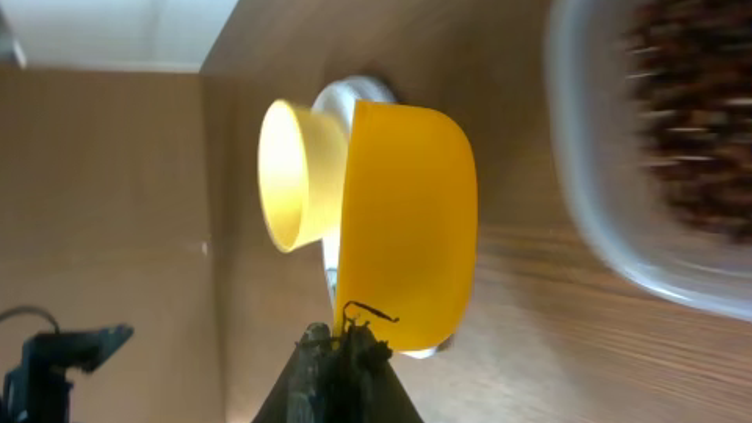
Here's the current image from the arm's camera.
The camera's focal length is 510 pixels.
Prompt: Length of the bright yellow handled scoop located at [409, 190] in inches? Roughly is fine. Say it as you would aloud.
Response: Two inches

